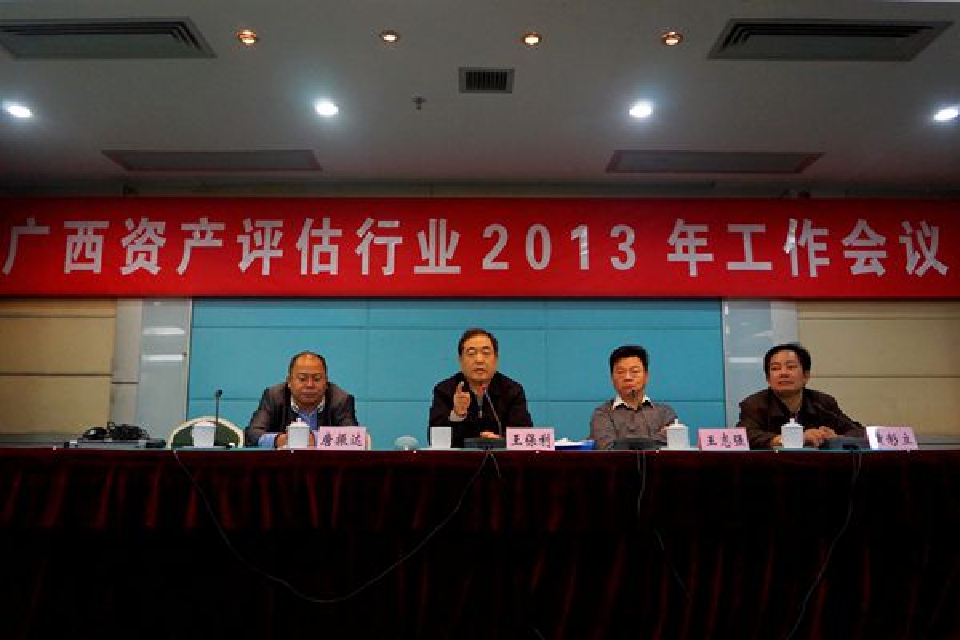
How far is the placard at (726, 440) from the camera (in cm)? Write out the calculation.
Edges: (697, 439), (748, 439)
Real size ≈ 20.9 cm
Size in pixels = 748 - 697 = 51 px
Focal length ≈ 720 px
Depth = focal length · real size / size in pixels = 720 · 20.9 / 51 = 295.1 cm
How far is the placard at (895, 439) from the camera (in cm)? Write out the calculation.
Edges: (866, 437), (916, 438)
Real size ≈ 20.7 cm
Size in pixels = √((916 - 866)² + (438 - 437)²) = 50 px
Depth = focal length · real size / size in pixels = 720 · 20.7 / 50 = 298.1 cm
